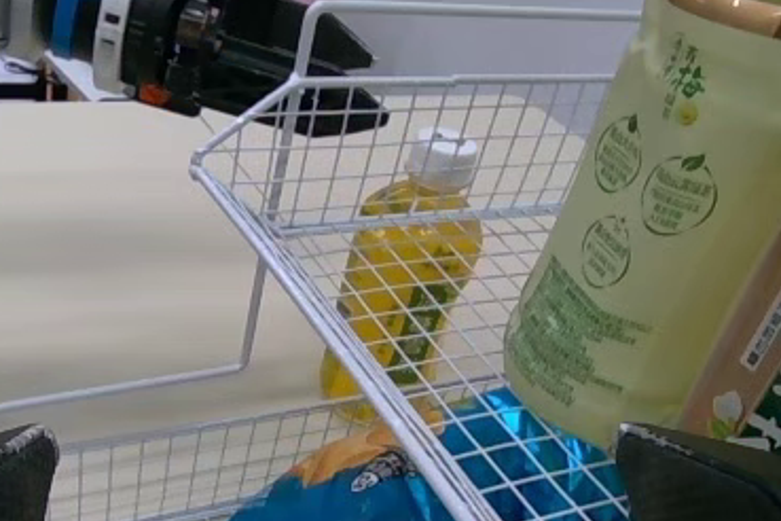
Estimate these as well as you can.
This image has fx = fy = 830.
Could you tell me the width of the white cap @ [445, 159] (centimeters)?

About 3 centimetres.

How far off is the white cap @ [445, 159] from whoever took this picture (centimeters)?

About 36 centimetres.

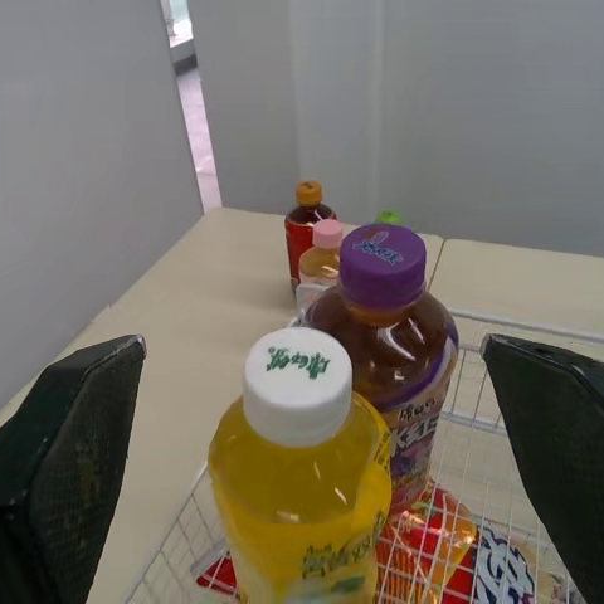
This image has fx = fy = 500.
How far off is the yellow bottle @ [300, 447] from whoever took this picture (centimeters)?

About 14 centimetres.

